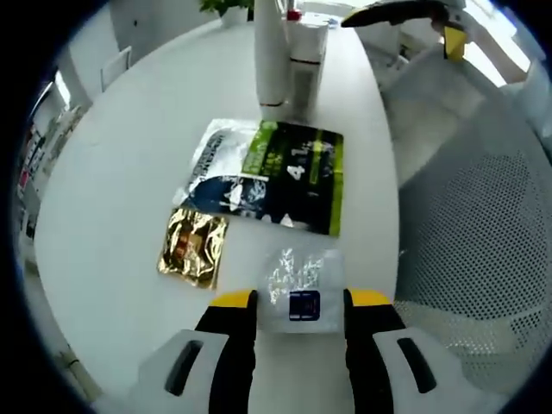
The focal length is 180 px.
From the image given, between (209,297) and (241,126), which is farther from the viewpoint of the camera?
(241,126)

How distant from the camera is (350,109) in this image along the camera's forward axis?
0.686ft

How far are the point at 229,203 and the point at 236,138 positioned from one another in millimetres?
76

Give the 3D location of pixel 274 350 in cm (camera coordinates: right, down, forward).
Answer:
(-1.5, 10.7, 11.2)

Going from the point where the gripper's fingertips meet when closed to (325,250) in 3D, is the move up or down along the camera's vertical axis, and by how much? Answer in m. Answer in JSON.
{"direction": "up", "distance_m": 0.021}

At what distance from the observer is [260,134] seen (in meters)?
0.181

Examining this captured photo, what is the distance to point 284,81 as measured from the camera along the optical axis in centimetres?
13.7

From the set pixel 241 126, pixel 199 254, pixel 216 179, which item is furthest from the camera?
pixel 241 126

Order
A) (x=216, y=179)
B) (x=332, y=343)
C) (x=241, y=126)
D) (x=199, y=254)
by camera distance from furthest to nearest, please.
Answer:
(x=241, y=126) → (x=216, y=179) → (x=199, y=254) → (x=332, y=343)

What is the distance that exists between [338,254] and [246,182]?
100 millimetres

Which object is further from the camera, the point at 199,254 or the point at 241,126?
the point at 241,126

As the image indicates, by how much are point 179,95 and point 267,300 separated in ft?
1.097

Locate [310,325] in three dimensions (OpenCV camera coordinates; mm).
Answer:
(13, 82, 114)

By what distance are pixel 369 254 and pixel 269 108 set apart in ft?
0.556

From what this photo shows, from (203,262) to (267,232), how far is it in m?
0.061

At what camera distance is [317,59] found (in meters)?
0.117

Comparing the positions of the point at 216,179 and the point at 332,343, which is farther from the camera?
the point at 216,179

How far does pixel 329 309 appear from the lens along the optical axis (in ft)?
0.386

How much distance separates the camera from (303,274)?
5.14 inches

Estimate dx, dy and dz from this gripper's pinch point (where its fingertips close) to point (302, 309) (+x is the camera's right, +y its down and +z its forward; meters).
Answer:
(0.009, 0.019, -0.005)

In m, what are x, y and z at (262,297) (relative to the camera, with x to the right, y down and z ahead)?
(-0.023, 0.063, 0.123)

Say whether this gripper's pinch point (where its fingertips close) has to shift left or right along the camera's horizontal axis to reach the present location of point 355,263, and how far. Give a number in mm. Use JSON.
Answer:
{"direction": "right", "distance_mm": 54}

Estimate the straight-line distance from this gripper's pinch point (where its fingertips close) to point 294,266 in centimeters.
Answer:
1.4

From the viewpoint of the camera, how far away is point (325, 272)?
0.131 metres

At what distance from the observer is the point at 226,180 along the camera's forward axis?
0.159 m

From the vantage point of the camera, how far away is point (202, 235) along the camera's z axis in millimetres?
142

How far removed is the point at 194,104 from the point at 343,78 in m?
0.250
